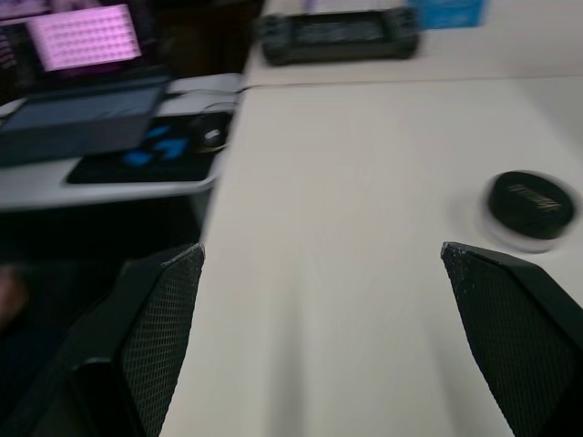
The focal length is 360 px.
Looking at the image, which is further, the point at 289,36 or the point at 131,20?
the point at 131,20

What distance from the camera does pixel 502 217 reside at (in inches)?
8.40

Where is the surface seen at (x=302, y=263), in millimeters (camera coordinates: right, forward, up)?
(7, 214, -28)

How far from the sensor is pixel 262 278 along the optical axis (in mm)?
207

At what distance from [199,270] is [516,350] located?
0.251 ft

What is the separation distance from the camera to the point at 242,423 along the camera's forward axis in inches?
6.01

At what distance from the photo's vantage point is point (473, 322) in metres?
0.084

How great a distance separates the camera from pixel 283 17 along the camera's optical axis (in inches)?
17.38

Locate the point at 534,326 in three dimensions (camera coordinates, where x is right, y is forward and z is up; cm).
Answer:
(4.5, 6.5, -2.0)

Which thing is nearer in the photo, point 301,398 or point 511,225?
point 301,398

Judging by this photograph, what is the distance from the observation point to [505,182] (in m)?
0.220

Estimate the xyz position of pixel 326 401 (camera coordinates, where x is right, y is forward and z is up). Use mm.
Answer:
(16, 159, -82)

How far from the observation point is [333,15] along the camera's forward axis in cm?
44.5

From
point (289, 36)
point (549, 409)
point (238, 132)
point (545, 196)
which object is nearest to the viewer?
point (549, 409)

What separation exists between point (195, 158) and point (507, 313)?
51.0 cm

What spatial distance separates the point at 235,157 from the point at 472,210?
0.180 m

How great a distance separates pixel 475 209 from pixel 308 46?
0.272 meters

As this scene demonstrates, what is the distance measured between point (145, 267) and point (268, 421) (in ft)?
0.366

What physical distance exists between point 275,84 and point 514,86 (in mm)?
254

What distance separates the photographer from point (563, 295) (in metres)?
0.068

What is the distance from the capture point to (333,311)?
0.625ft

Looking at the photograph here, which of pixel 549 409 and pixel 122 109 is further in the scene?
pixel 122 109

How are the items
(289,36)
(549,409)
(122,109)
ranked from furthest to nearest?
1. (122,109)
2. (289,36)
3. (549,409)
